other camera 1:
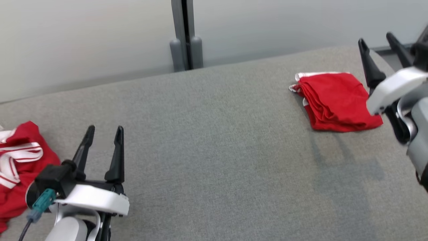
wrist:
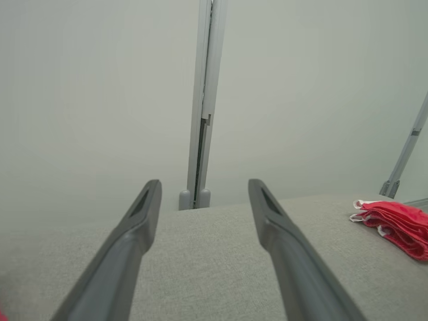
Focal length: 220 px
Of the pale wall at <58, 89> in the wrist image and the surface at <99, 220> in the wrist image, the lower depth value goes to the pale wall at <58, 89> in the wrist image.
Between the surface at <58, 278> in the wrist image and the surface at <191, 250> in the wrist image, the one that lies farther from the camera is the surface at <191, 250> in the wrist image.
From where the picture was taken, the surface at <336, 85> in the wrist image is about 78.1 cm away.
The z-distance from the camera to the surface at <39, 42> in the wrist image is 47.3 cm.
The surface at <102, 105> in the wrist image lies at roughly 56.6 cm from the camera.
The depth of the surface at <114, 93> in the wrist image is 56.6 cm.
